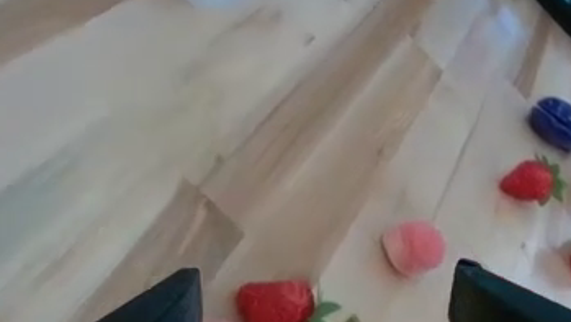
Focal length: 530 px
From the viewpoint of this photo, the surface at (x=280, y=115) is 31.4 centimetres away.
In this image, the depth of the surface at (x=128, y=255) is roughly 22.1 centimetres.
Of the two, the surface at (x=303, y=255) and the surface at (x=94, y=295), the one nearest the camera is the surface at (x=94, y=295).
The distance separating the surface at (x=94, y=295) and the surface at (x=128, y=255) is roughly 2.3 centimetres.
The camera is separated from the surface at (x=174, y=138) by 26.4 centimetres.
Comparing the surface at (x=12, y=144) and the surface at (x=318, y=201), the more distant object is the surface at (x=318, y=201).
